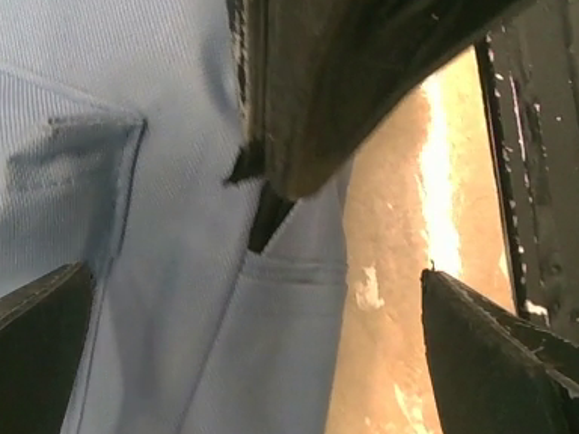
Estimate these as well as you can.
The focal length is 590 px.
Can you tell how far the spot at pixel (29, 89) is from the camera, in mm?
~171 mm
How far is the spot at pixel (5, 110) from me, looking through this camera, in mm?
~166 mm
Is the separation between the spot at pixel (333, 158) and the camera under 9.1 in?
yes
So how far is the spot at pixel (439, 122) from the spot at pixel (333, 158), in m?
~0.214 m
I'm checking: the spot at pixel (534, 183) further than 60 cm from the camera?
no
